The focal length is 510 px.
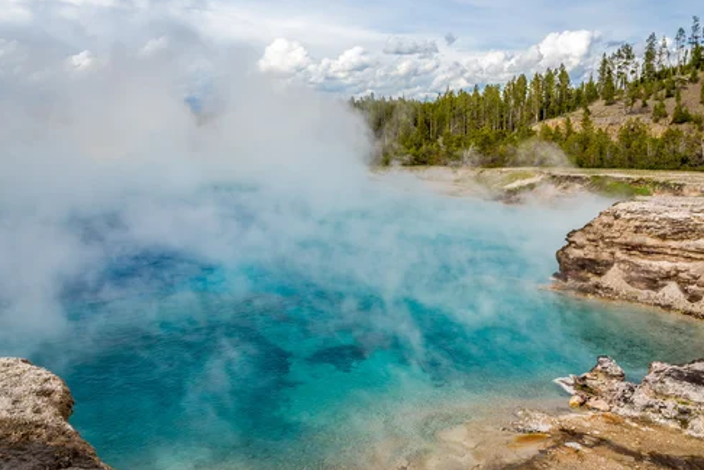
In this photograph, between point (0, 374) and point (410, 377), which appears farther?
point (410, 377)

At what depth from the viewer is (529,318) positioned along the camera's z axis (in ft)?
86.3

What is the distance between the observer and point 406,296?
101 ft

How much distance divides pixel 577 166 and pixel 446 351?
47274 mm

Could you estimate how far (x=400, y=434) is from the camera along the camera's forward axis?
16487 millimetres

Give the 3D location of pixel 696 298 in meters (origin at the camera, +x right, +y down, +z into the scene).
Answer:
(17.12, 3.14, 24.63)

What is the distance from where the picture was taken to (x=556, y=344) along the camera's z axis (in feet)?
75.6

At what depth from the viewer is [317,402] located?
1923cm

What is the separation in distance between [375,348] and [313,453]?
8.46 m

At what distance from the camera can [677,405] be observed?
15895mm

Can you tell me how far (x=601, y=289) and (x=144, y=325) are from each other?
81.5ft

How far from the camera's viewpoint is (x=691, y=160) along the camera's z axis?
51.7 m

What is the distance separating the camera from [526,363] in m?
21.3

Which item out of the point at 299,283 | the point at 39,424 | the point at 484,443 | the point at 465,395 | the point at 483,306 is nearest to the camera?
the point at 39,424

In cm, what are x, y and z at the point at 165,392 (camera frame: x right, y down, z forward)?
(-720, 611, 2008)

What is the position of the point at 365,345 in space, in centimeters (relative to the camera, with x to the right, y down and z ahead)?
(67, 526, 2413)

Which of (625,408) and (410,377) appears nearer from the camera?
(625,408)

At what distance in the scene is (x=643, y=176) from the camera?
44559 millimetres

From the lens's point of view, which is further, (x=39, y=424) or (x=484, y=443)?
(x=484, y=443)

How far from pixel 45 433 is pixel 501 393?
48.2 ft

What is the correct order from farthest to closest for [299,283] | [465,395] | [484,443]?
[299,283] → [465,395] → [484,443]

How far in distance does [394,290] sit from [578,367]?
1313 centimetres

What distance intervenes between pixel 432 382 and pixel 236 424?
7.60 m
